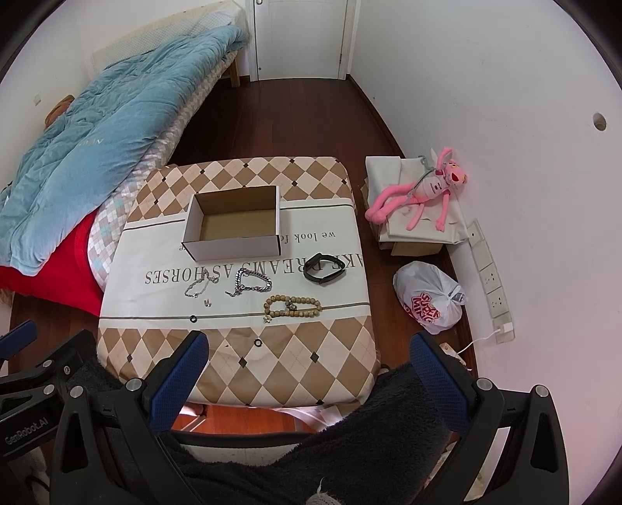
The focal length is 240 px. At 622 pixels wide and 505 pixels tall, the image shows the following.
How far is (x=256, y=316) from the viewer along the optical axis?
1.337 feet

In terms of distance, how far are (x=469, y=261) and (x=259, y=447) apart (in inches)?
35.08

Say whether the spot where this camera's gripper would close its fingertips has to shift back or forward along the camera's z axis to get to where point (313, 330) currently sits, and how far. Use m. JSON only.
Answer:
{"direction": "forward", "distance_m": 0.272}

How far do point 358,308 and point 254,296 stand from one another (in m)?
0.188

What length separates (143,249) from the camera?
45.4 centimetres

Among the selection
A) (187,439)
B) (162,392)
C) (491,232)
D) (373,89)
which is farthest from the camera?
(373,89)

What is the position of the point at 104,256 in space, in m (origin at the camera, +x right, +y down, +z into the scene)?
(-0.504, -0.021, 0.432)

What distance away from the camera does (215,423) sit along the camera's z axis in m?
0.659

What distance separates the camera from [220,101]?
158.9cm

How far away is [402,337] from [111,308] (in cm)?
91.8

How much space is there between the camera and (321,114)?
148.9 cm

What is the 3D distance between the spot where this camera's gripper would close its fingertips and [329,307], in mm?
296

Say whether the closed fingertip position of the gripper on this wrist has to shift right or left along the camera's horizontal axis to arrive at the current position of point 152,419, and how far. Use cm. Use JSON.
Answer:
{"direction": "left", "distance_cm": 5.3}

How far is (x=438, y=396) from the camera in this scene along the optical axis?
75 millimetres

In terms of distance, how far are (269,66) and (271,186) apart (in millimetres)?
2123

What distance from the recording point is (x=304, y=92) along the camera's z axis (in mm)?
1670

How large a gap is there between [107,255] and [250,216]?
38.6cm

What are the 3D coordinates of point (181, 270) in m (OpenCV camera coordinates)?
(-0.257, 0.013, 0.437)

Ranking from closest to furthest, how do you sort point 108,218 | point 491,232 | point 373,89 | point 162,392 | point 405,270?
point 162,392 → point 108,218 → point 491,232 → point 405,270 → point 373,89

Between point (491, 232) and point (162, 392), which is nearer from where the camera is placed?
point (162, 392)

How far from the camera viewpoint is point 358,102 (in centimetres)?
162.7

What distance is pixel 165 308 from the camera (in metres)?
0.401

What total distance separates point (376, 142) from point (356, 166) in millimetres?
325

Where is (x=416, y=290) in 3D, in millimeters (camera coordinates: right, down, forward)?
(375, 91, 770)

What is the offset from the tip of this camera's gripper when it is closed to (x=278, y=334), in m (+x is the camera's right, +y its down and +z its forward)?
(-0.052, 0.083, 0.265)

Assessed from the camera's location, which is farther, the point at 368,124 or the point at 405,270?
the point at 368,124

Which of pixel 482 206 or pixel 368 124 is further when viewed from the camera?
pixel 368 124
